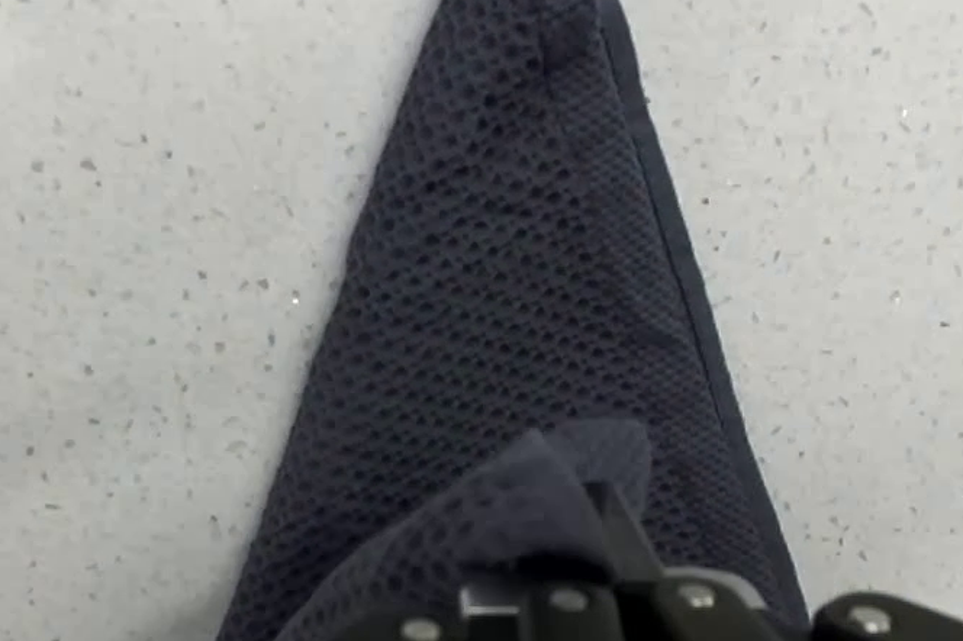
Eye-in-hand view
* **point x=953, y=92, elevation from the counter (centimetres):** 0
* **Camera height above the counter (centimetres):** 28
